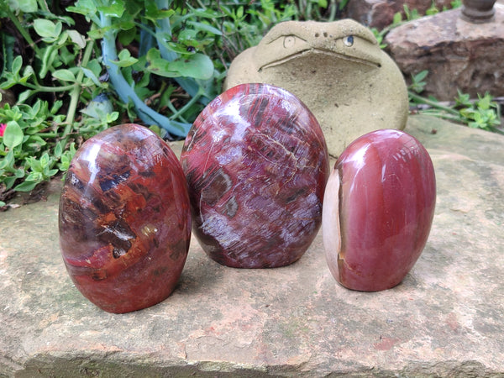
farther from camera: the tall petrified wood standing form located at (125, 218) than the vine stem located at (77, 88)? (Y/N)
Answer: N
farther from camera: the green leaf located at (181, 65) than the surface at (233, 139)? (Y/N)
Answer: Y
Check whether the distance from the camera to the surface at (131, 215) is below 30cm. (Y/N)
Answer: N
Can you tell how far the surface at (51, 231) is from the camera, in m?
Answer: Around 0.723m
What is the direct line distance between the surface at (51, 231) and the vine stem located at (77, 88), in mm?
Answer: Around 183mm
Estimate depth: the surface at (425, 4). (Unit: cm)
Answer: Around 117.7cm
